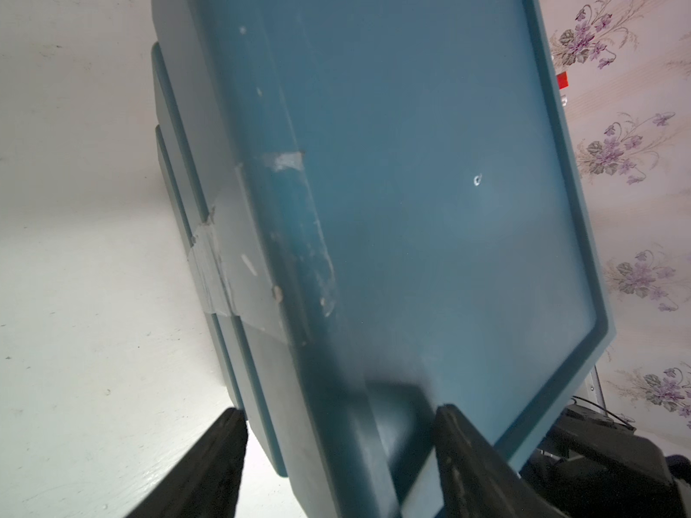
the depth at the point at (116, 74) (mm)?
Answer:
249 millimeters
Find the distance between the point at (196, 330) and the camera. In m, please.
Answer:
0.262 meters
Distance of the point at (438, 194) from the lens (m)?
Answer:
0.113 meters
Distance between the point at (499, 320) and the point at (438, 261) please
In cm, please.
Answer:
4.5 centimeters
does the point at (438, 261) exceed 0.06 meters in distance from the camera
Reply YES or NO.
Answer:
YES
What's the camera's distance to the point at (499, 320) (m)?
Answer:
0.129 meters
